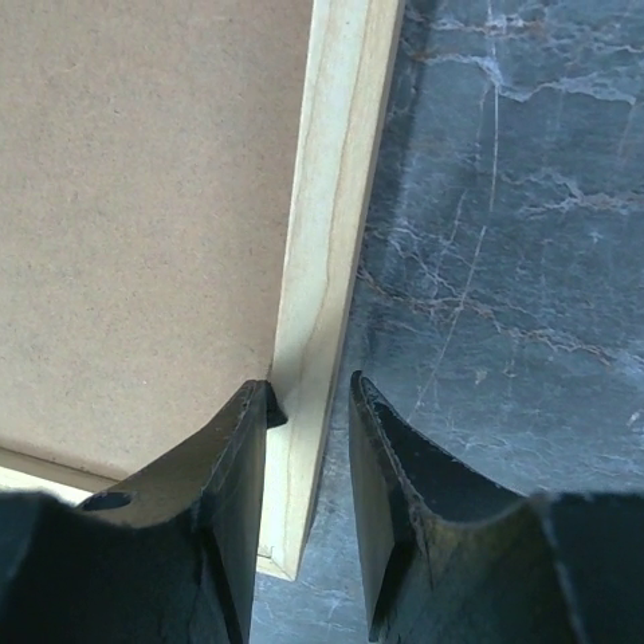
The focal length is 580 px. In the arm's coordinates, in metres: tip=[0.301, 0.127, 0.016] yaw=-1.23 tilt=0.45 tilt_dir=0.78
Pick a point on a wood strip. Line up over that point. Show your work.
Wood strip: pixel (353, 34)
Going straight down, the gripper lands at: (310, 380)
Error right in the image ≈ 0.009 m
Error up in the image ≈ 0.082 m
Image right, in the arm's axes = (cos(yaw), sin(yaw)) = (cos(-1.23), sin(-1.23)) = (0.334, -0.942)
Image up, in the arm's axes = (-sin(yaw), cos(yaw)) = (0.942, 0.334)
Move = error right × image right + error up × image up = 0.009 × (0.334, -0.942) + 0.082 × (0.942, 0.334) = (0.080, 0.019) m
Goal = tip + move = (0.301, 0.127) + (0.080, 0.019) = (0.381, 0.146) m
Length of the move = √(0.080² + 0.019²) = 0.082 m
Lined up before moving (within 0.02 m)? 0.082 ≥ 0.02, so no
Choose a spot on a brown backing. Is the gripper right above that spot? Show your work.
Brown backing: pixel (22, 154)
Going straight down, the gripper lands at: (310, 380)
Error right in the image ≈ -0.075 m
Error up in the image ≈ 0.055 m
Image right, in the arm's axes = (cos(yaw), sin(yaw)) = (cos(-1.23), sin(-1.23)) = (0.334, -0.942)
Image up, in the arm's axes = (-sin(yaw), cos(yaw)) = (0.942, 0.334)
Move = error right × image right + error up × image up = -0.075 × (0.334, -0.942) + 0.055 × (0.942, 0.334) = (0.027, 0.089) m
Goal = tip + move = (0.301, 0.127) + (0.027, 0.089) = (0.328, 0.216) m
Length of the move = √(0.027² + 0.089²) = 0.093 m
Lined up (within 0.02 m)? 0.093 ≥ 0.02, so no
